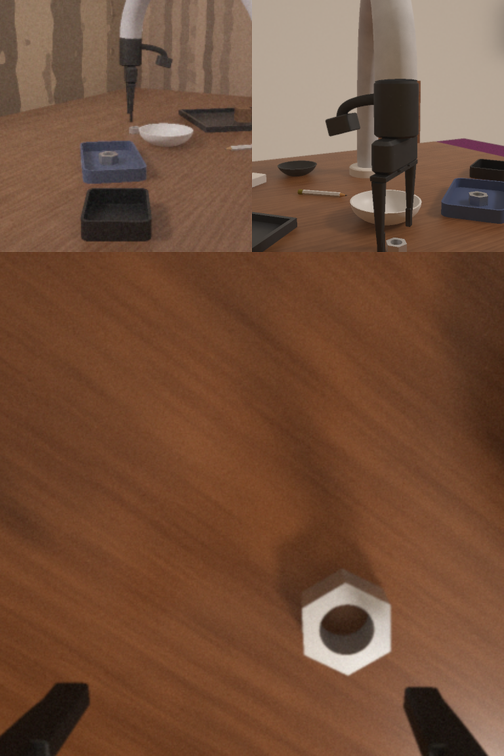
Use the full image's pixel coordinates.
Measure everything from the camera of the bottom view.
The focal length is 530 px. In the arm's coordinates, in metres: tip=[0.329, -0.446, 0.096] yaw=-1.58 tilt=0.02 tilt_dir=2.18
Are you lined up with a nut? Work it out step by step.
Nut: at (357, 642)
Spot straight below the gripper: (256, 642)
Offset right in the image ≈ 0.032 m
Offset up in the image ≈ 0.003 m
Image right, in the arm's axes = (cos(yaw), sin(yaw)) = (cos(-1.58), sin(-1.58)) = (-0.009, -1.000)
Image up, in the arm's axes = (-sin(yaw), cos(yaw)) = (1.000, -0.009)
Move = offset right × image right + offset up × image up = 0.032 × (-0.009, -1.000) + 0.003 × (1.000, -0.009) = (0.003, -0.032) m
Goal = tip + move = (0.329, -0.446) + (0.003, -0.032) = (0.332, -0.478) m
Length of the move = √(0.003² + (-0.032)²) = 0.032 m
Lined up (within 0.02 m)? 0.032 ≥ 0.02, so no
